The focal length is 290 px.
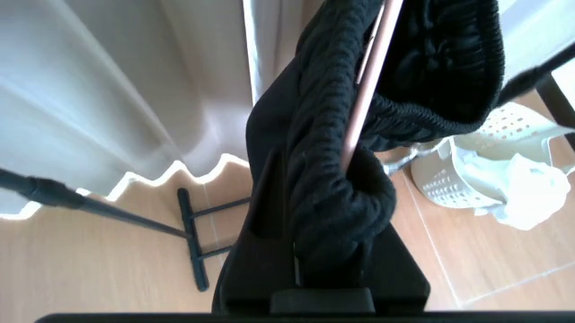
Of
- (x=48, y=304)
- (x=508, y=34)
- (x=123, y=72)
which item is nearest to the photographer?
(x=123, y=72)

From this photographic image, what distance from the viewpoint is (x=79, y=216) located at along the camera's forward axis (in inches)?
46.56

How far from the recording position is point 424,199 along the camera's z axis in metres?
1.255

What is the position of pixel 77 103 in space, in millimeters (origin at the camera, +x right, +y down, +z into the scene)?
(-457, -127, 630)

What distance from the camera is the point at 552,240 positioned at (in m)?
1.226

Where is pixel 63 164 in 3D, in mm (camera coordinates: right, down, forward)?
(-676, 10, 871)

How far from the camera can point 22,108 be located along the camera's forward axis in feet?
1.942

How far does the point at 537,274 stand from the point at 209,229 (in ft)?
4.416

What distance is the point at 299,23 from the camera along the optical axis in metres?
0.655

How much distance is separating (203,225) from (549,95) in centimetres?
172.4

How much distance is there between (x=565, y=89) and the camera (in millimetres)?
1330

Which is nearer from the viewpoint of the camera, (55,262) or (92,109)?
(92,109)

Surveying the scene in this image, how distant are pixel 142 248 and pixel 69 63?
0.845 meters

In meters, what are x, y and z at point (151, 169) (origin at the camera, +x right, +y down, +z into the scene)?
(-0.523, 0.030, 1.124)

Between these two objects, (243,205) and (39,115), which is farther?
(243,205)

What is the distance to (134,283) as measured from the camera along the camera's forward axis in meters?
1.108

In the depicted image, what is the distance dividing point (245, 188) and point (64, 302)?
798 millimetres

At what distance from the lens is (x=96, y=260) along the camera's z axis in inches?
44.53

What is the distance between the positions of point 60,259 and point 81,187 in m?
0.338

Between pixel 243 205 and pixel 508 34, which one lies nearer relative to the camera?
pixel 508 34

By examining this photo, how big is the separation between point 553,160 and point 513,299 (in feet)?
2.246

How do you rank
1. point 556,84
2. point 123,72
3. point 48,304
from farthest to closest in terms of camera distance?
point 556,84 → point 48,304 → point 123,72

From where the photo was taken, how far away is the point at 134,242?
1158 mm
